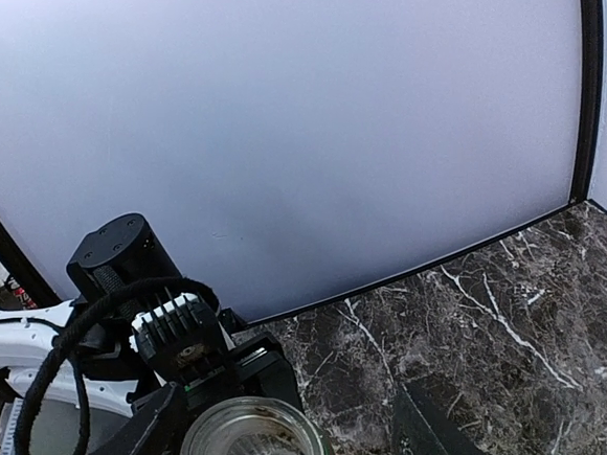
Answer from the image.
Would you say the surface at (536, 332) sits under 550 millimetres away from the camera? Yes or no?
yes
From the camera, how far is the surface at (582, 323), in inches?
14.9 inches
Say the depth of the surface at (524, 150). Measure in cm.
51.7 centimetres
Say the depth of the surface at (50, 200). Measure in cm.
41.7 centimetres
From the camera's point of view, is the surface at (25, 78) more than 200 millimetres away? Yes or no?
yes
